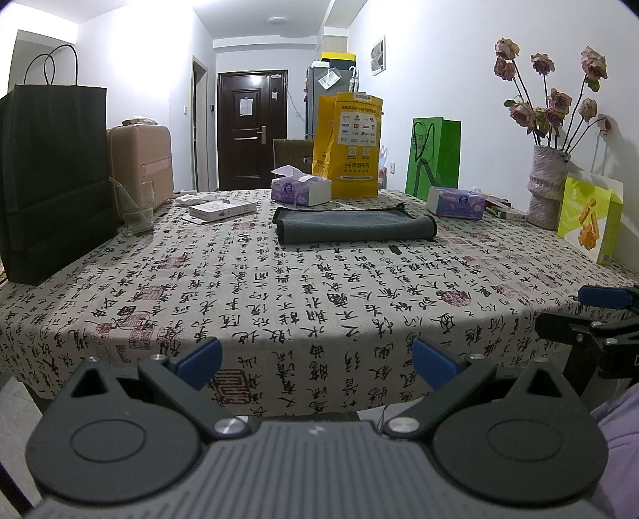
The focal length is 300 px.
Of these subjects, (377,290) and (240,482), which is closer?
(240,482)

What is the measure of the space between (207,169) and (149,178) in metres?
3.98

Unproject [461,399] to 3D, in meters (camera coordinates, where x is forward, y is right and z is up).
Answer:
(0.066, 0.037, -0.035)

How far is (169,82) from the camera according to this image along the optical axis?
2.31 metres

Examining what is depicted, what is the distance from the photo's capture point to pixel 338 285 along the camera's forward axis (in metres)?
0.36

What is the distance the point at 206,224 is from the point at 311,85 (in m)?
3.06

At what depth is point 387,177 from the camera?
2346 mm

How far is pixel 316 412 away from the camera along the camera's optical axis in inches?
11.69

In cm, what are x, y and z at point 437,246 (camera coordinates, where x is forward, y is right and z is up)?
(50.2, 21.3, 3.6)

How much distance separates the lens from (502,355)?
1.018ft

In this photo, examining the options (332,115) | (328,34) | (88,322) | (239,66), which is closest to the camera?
(88,322)

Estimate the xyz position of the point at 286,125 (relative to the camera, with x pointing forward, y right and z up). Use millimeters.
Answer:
(4442, -510, 2269)

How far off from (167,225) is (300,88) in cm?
461.0

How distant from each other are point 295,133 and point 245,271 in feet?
15.18

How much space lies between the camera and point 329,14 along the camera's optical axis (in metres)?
2.69

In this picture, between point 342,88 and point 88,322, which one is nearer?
point 88,322

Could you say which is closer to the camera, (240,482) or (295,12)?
(240,482)

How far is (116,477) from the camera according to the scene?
0.04 meters

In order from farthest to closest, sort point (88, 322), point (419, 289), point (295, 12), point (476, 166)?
point (295, 12) → point (476, 166) → point (419, 289) → point (88, 322)

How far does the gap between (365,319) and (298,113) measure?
4811mm

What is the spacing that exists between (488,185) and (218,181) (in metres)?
4.42

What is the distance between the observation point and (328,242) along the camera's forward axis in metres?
0.50

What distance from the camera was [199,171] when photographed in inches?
154.67
